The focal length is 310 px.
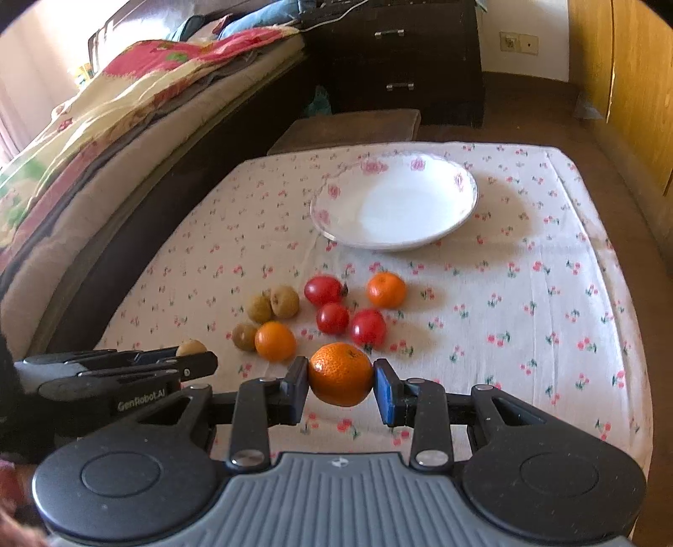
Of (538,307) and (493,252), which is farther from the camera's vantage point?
(493,252)

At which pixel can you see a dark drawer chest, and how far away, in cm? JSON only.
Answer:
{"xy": [400, 55], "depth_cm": 77.8}

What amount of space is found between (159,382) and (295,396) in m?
0.100

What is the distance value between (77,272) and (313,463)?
46.4cm

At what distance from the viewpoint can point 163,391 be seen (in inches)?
5.93

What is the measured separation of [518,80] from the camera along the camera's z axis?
3.124 ft

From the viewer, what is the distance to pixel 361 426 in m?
0.214

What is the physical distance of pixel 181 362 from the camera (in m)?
0.196

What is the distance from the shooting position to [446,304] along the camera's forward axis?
26.2 cm

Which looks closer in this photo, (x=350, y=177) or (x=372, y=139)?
(x=350, y=177)

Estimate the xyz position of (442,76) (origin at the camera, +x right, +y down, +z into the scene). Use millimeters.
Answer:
(334, -700, 801)

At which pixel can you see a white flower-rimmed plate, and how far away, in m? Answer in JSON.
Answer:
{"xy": [396, 211], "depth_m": 0.347}

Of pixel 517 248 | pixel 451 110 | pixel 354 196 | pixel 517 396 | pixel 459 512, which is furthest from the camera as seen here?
pixel 451 110

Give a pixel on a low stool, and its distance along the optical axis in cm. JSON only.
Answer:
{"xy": [349, 126], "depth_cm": 54.1}

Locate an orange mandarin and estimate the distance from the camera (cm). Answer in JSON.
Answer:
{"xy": [341, 373], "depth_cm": 12.8}

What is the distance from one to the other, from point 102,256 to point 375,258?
389 millimetres

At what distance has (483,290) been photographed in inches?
10.20

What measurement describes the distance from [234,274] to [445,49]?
940 millimetres

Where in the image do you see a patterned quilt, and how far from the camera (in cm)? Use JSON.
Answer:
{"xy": [105, 126], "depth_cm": 35.9}

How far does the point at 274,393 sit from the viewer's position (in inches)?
3.88

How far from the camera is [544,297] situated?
0.235 metres

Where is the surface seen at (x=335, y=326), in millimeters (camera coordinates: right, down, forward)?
(-4, 28, 257)
